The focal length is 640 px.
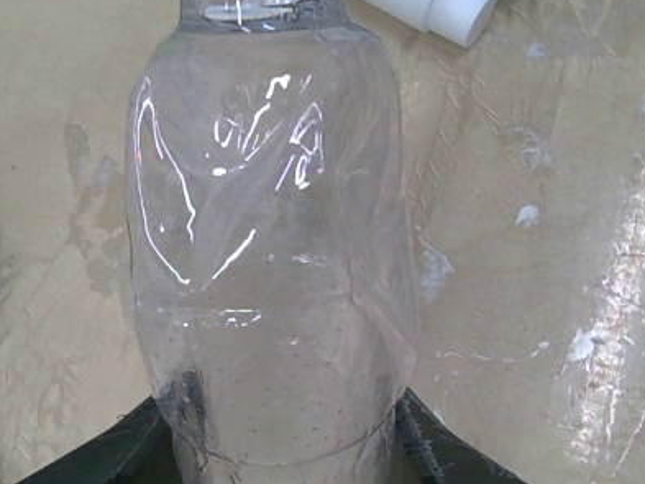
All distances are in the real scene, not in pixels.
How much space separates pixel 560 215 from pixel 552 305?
0.129 ft

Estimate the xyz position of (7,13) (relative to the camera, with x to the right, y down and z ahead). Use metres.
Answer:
(-0.171, -0.123, 0.353)

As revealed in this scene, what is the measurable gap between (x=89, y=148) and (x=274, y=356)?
10.51 inches

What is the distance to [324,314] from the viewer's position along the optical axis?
0.293ft

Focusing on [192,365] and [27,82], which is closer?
[192,365]

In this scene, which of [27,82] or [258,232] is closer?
[258,232]

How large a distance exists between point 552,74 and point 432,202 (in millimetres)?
79

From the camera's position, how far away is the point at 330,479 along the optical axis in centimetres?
9.7

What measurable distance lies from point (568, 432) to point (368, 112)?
209 mm

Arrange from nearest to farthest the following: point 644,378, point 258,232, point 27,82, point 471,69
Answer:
point 258,232 → point 644,378 → point 471,69 → point 27,82

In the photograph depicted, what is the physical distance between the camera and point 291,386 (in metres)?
0.091

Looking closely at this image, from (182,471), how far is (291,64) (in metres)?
0.076

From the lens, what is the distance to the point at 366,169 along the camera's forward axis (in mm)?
93

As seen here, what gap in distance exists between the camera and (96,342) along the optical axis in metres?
0.300

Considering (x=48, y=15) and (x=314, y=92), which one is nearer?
(x=314, y=92)

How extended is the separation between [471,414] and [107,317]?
0.173 metres

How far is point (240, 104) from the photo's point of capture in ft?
0.287

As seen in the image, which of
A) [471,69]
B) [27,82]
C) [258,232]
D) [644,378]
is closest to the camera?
[258,232]

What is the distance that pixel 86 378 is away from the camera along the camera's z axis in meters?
0.297

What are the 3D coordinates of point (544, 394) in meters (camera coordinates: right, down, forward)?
(0.091, 0.063, 0.259)

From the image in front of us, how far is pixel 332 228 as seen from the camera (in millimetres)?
89

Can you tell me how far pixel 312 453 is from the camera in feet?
0.309

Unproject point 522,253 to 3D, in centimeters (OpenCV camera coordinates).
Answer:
(8.6, 0.5, 27.4)
